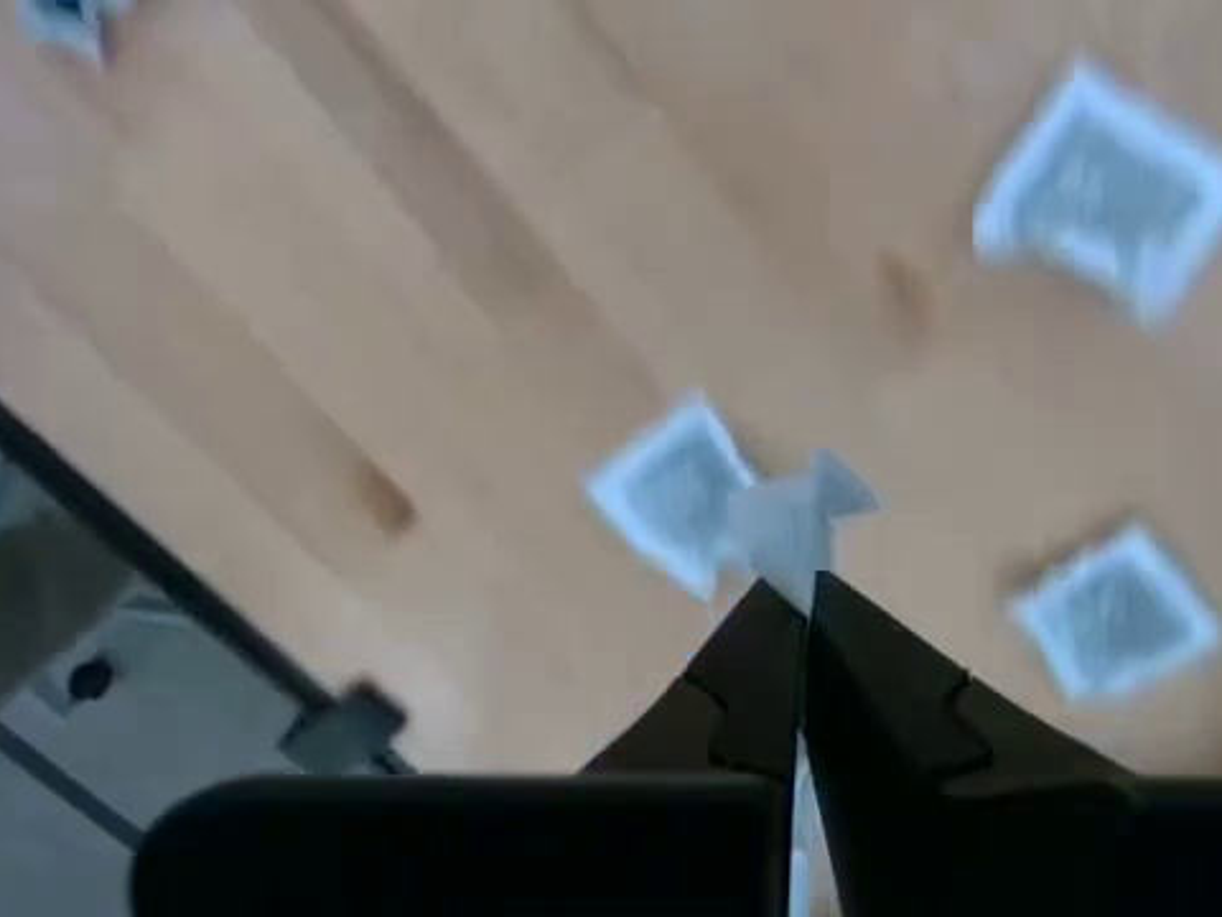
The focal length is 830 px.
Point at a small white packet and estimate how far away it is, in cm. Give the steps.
Position in the image: (1118, 194)
Edges: (1017, 148), (1202, 264)
Apparent size = sqrt((1202 - 1017)^2 + (264 - 148)^2) = 218 px
Actual size ≈ 5.8 cm
Depth = focal length * actual size / apparent size = 830 * 5.8 / 218 = 22.1 cm
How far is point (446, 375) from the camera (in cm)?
24.8
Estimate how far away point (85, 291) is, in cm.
24.7
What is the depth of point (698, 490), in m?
0.255
